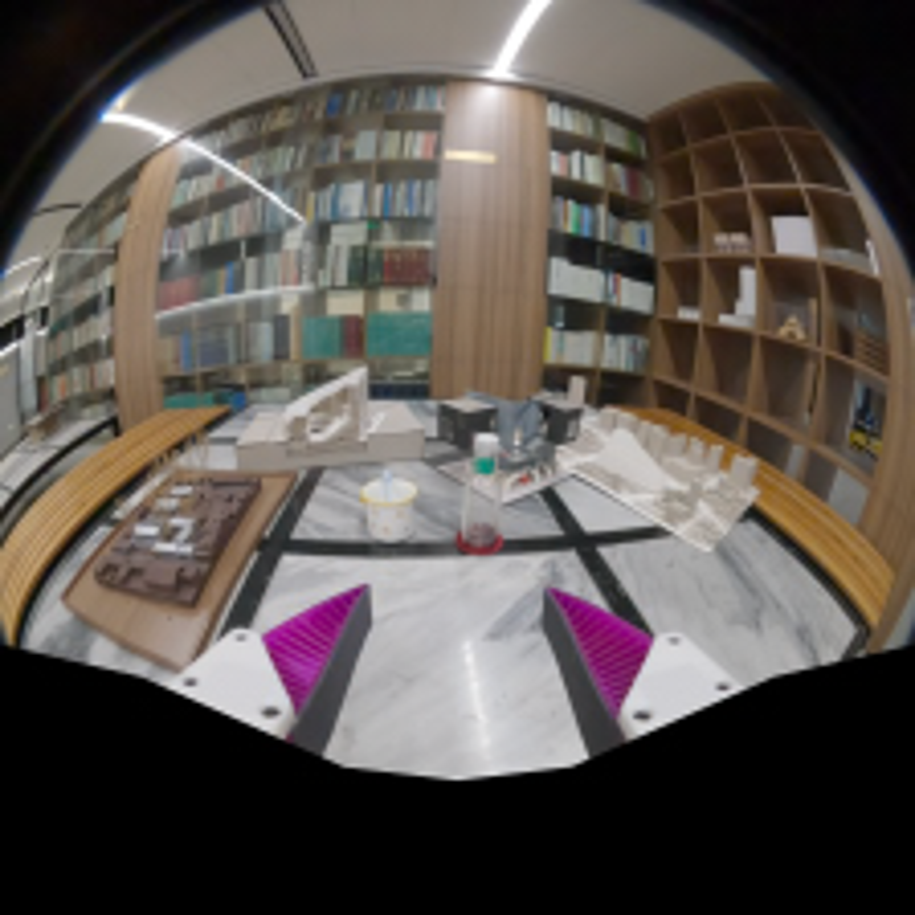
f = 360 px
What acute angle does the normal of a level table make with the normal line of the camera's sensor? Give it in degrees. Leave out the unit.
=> 67
